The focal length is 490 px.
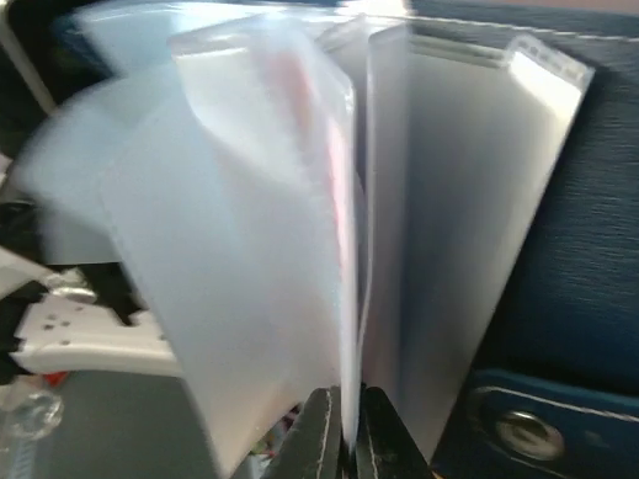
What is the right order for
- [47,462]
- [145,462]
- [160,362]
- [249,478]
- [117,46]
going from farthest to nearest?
[47,462] → [145,462] → [249,478] → [160,362] → [117,46]

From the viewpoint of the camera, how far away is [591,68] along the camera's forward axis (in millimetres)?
70

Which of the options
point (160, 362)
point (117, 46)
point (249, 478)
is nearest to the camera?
point (117, 46)

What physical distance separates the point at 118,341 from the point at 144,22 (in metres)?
0.38

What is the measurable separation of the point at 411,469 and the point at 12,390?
0.83 meters

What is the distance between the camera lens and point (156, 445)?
24.25 inches

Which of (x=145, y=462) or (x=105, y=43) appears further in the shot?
(x=145, y=462)

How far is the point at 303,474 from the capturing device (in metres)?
0.06

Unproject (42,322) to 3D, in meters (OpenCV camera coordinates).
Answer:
(-0.247, 0.074, 0.442)

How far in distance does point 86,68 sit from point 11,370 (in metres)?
0.40

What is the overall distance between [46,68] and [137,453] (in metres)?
0.60

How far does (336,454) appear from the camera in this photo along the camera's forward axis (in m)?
0.07

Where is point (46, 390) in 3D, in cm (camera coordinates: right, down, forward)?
(-40.9, 22.7, 74.0)

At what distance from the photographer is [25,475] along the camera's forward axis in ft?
2.23

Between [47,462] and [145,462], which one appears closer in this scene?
[145,462]

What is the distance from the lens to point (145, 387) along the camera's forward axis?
677 millimetres

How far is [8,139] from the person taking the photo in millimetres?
211

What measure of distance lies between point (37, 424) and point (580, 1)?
0.96 meters

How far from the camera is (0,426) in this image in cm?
72.0

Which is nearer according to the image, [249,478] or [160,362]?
[160,362]

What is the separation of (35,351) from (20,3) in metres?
0.39

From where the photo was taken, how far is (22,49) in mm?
126

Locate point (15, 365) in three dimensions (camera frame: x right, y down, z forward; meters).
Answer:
(-0.269, 0.111, 0.440)
